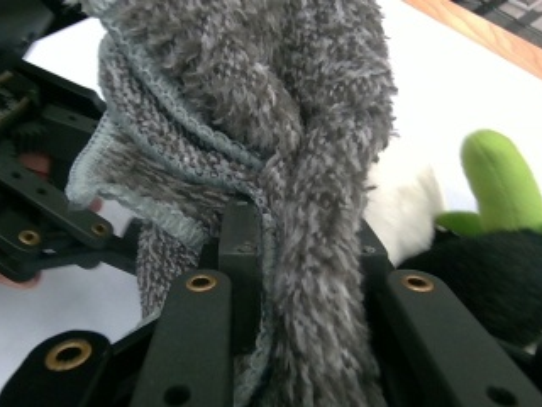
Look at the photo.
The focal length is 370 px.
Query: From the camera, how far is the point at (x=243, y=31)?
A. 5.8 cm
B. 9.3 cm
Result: B
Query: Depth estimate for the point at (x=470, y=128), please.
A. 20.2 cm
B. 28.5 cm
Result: B
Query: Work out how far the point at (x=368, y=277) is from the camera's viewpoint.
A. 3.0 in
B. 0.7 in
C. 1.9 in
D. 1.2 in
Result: A
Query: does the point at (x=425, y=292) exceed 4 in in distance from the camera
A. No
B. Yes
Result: A
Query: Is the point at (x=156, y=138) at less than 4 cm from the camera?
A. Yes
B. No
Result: B
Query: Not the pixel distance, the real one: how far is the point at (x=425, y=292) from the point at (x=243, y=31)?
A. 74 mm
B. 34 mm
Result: A
